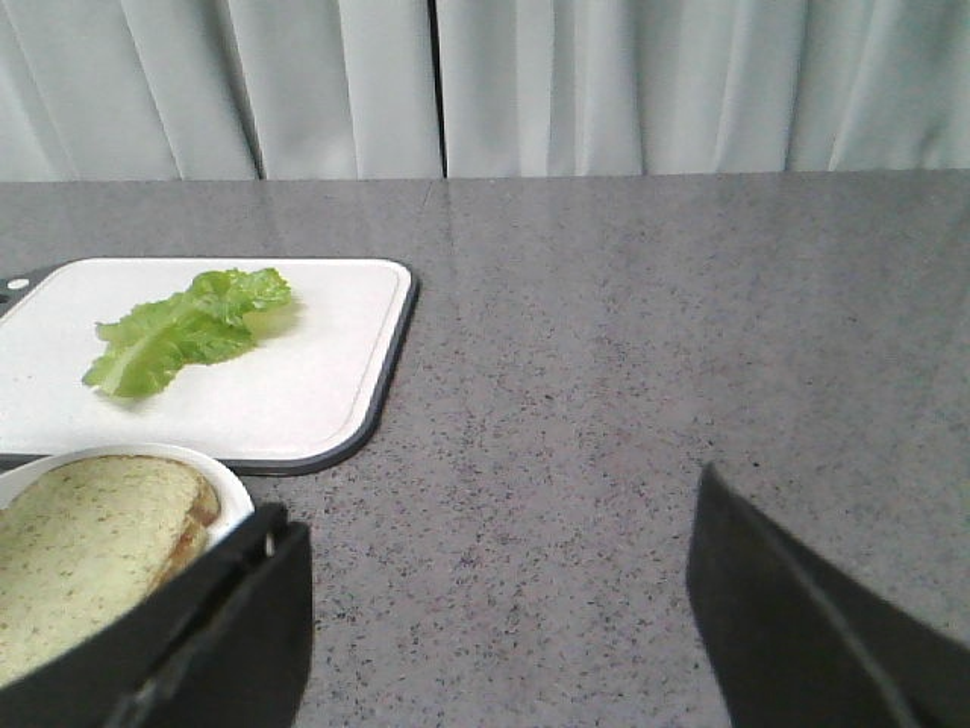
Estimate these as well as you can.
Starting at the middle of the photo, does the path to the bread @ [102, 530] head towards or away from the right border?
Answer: away from
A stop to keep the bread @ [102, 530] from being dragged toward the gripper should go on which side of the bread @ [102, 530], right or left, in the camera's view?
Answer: right
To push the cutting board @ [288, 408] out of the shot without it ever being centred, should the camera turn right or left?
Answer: right
